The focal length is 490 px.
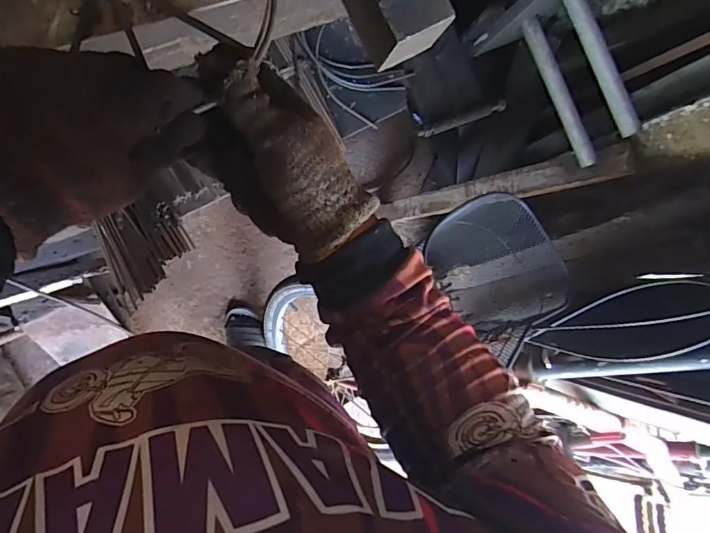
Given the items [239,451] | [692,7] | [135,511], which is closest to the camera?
[135,511]

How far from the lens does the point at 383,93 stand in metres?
0.970

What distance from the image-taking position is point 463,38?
0.975m

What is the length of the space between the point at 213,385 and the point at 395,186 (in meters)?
1.152

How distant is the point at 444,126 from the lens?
981 mm

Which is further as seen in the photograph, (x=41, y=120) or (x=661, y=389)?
(x=661, y=389)

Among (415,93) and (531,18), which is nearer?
(531,18)

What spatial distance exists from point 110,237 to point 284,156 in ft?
2.093

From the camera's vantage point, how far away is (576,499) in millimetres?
276

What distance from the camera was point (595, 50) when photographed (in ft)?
2.257

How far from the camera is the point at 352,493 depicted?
0.235 meters

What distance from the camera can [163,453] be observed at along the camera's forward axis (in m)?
0.245

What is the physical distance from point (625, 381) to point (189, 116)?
0.723m

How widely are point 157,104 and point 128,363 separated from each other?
169 mm

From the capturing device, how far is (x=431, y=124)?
3.196 feet

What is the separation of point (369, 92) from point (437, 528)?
2.862 ft

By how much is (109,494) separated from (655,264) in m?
0.925

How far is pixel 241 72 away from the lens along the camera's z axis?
29.3 centimetres

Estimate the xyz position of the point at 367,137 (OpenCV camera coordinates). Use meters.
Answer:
(0.030, -0.359, 1.342)

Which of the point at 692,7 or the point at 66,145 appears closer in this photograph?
the point at 66,145

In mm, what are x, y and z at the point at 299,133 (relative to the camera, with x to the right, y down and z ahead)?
(-37, -85, 307)

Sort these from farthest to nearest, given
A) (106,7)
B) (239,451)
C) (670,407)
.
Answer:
(670,407) > (106,7) > (239,451)

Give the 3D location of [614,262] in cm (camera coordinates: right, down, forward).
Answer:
(46.5, -0.9, 91.2)
